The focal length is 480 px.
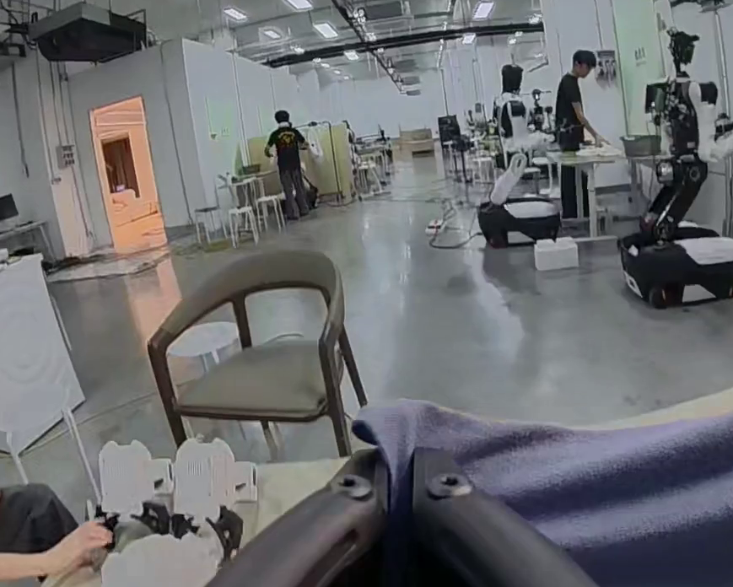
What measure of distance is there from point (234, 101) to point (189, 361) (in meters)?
6.51

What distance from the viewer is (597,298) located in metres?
2.71

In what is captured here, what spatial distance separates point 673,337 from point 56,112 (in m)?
8.13

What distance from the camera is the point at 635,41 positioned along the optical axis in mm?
3239

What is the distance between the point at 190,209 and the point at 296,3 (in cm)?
362.4

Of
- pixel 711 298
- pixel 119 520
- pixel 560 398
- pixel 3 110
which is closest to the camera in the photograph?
pixel 119 520

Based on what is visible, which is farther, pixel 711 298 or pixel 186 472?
pixel 711 298

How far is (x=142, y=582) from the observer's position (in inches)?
24.84

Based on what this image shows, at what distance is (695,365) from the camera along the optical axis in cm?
181.1

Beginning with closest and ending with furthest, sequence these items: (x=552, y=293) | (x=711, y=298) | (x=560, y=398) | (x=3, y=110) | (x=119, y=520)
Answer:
(x=119, y=520), (x=560, y=398), (x=711, y=298), (x=552, y=293), (x=3, y=110)

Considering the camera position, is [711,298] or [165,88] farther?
[165,88]

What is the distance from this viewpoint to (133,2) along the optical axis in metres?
5.76

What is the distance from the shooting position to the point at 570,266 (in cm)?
327.0

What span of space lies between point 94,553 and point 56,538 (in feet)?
0.90

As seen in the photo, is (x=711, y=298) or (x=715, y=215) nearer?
(x=711, y=298)

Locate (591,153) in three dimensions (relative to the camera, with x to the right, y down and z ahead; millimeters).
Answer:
(1841, -1129, 3503)

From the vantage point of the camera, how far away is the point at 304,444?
6.258 feet

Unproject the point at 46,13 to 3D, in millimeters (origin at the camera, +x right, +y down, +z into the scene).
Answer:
(-4844, -3960, 5225)

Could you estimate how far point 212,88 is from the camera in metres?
6.71

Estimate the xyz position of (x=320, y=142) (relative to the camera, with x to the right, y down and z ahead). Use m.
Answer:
(-0.723, -2.311, 7.109)

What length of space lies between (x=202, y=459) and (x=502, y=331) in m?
2.07

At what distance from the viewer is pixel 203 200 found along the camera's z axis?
6714 mm

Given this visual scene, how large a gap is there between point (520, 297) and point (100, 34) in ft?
20.93
